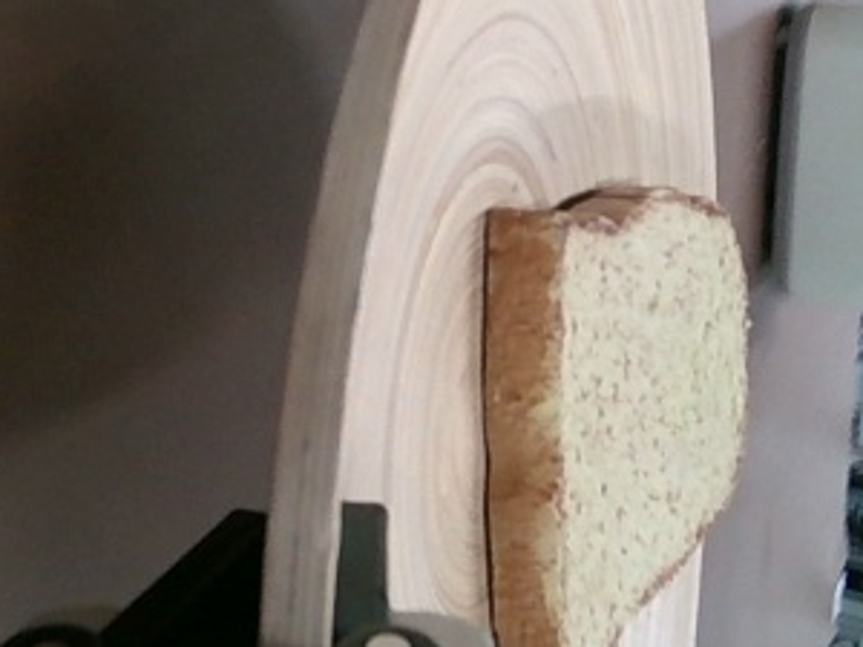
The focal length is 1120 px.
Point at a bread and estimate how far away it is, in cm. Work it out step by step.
Position in the image: (617, 291)
Opposite edges: (615, 191), (615, 636)
Size in the image = 636 - 191 = 445 px
Actual size ≈ 9.6 cm
Depth = focal length × actual size / size in the image = 1120 × 9.6 / 445 = 24.2 cm
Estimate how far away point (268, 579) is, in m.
0.117
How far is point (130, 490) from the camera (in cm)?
27.6
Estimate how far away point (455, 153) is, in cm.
19.7
